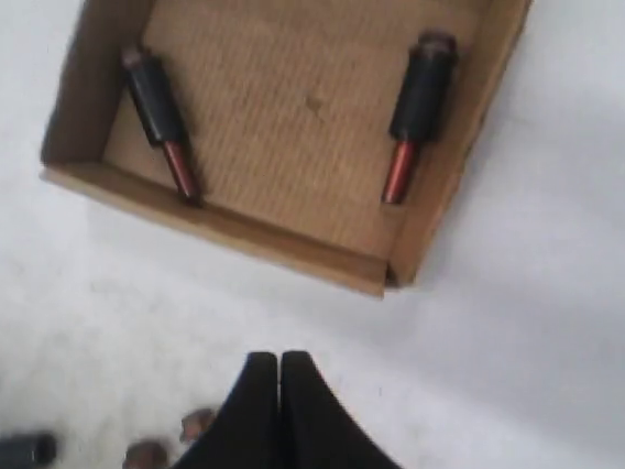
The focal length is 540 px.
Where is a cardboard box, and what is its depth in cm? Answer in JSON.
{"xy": [285, 83], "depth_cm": 24.7}
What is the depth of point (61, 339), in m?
0.269
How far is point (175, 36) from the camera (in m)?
0.255
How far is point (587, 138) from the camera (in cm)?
22.6
